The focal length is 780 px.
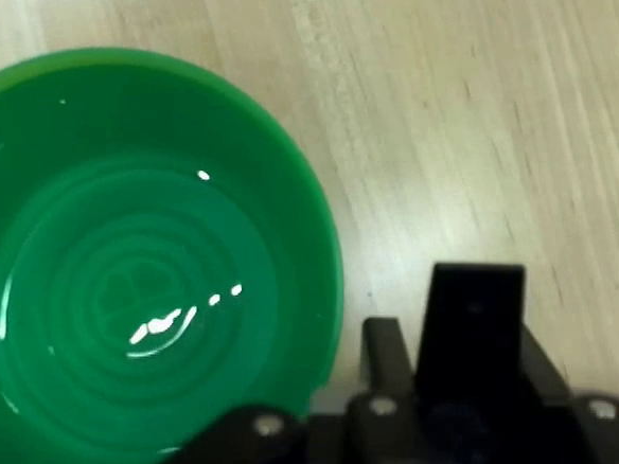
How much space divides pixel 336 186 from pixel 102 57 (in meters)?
0.084

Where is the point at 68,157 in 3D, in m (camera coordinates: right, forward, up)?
(-0.069, 0.226, 0.021)

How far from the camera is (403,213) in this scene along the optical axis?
0.804 feet

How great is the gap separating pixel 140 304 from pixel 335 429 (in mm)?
120

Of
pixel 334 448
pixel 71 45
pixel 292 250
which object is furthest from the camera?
pixel 71 45

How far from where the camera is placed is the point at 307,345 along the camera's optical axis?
0.198m

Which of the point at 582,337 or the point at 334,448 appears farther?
the point at 582,337

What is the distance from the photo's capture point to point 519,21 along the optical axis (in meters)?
0.253

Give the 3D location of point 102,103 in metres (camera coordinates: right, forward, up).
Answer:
(-0.055, 0.211, 0.034)

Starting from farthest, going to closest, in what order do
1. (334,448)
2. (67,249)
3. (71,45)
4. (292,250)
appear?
(71,45) > (67,249) > (292,250) > (334,448)

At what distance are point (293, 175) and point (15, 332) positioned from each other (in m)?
0.101

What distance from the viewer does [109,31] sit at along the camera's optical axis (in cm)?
26.3

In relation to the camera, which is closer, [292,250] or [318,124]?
[292,250]

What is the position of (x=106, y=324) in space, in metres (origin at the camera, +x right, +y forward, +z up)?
(-0.061, 0.232, -0.028)

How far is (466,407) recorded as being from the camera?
0.481 feet

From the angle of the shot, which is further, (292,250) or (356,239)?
(356,239)

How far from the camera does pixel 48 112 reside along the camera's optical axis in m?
0.209

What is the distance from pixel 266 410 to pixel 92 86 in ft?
0.388

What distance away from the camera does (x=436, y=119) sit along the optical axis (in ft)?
0.819

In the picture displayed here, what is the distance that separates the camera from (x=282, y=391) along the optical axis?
0.201 m

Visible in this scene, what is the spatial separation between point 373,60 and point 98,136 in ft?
0.298

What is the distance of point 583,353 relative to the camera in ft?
0.765

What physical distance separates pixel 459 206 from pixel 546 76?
0.050 metres
